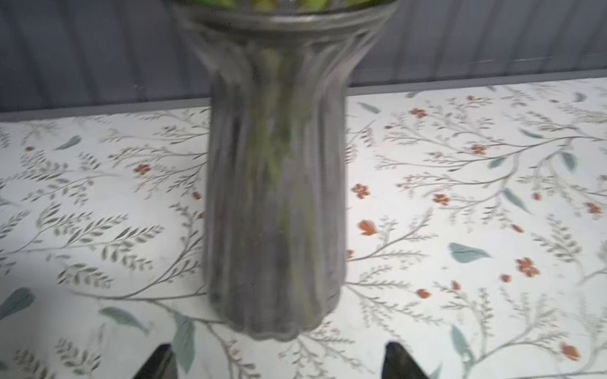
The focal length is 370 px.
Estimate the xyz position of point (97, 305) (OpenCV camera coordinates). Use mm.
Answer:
(-151, 78, 265)

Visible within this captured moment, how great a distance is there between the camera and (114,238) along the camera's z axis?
11.81 inches

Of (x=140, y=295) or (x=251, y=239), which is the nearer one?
(x=251, y=239)

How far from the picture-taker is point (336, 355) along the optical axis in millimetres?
259

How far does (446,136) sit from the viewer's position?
0.415m

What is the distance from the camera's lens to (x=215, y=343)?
0.256m

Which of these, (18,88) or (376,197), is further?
(18,88)

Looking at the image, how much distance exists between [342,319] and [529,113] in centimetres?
34.6

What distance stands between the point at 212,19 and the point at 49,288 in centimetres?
25.9

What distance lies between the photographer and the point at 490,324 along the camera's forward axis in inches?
11.11

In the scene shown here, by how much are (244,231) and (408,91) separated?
0.347m

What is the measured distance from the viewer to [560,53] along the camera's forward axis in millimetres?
538

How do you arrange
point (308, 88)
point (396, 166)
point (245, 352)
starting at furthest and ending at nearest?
point (396, 166)
point (245, 352)
point (308, 88)

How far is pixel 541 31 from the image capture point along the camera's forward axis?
1.652 ft

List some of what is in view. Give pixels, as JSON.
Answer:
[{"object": "smoky ribbed-glass vase", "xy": [274, 193]}]

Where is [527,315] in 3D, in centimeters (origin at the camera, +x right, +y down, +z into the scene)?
(16.2, 8.4, 29.0)

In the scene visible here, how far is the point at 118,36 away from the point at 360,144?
28.6 centimetres

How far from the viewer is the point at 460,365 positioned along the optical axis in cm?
26.3
